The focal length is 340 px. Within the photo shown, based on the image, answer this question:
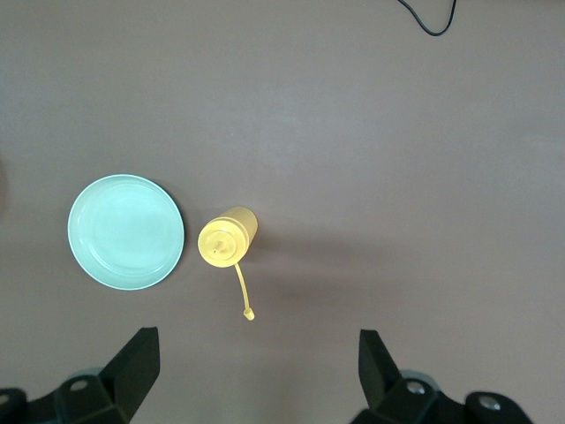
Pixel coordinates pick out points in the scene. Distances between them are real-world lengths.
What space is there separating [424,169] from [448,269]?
18.4 centimetres

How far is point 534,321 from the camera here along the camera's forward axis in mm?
611

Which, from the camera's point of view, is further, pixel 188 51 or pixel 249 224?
pixel 188 51

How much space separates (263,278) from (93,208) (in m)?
0.318

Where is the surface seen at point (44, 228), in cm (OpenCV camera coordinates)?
(-42.6, 2.6, 60.0)

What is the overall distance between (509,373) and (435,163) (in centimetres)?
41.1

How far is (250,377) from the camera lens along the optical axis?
2.057 ft

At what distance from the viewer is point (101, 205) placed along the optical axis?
23.02 inches

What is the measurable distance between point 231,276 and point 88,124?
358 mm

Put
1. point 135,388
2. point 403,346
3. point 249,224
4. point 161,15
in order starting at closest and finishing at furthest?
point 135,388, point 249,224, point 161,15, point 403,346

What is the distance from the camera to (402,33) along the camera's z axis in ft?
1.837

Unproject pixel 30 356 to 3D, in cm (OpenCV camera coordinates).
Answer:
(-47.1, 26.4, 62.6)

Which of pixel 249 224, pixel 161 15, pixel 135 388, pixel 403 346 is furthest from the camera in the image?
pixel 403 346

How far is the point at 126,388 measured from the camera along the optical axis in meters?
0.120

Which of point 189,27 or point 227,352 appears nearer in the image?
point 189,27

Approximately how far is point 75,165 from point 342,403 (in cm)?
64.2

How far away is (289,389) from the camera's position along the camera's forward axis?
629 millimetres

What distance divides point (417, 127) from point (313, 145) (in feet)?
0.581

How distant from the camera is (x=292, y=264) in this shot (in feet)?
1.974

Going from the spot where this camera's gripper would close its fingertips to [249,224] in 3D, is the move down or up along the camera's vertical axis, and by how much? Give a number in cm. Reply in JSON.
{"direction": "up", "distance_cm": 4.3}

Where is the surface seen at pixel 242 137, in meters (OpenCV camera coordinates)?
(-0.072, -0.129, 0.579)

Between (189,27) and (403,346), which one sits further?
(403,346)

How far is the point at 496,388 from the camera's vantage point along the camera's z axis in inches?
24.61

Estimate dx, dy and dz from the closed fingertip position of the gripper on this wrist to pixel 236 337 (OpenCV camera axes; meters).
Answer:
(-0.077, 0.166, 0.455)

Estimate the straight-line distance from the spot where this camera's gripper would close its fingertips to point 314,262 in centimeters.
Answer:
44.2

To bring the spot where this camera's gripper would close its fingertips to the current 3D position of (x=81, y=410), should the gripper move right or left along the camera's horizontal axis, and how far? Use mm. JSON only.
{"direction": "left", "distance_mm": 46}

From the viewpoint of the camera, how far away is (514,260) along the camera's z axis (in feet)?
1.965
